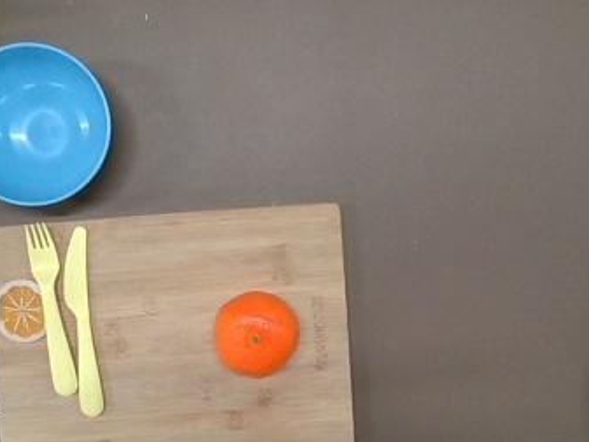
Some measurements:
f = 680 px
Prompt: Please work out how wide the orange at [258, 323] is. Answer in cm. Reply in plain English.
Response: I'd put it at 7.1 cm.

